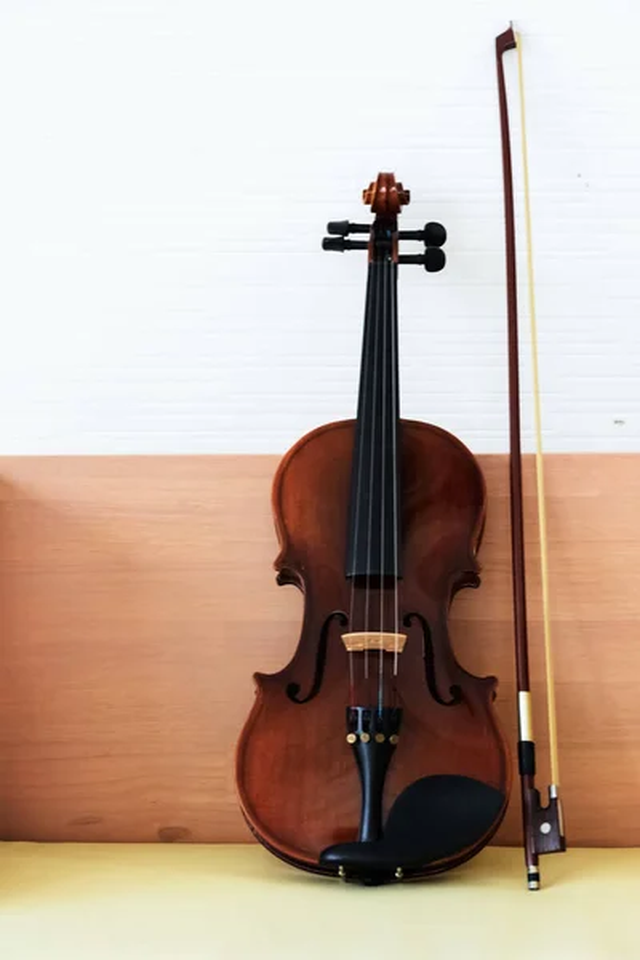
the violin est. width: 0.17 m
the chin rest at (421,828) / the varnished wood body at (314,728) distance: 0.12 m
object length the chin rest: 0.15 m
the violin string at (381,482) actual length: 0.40 m
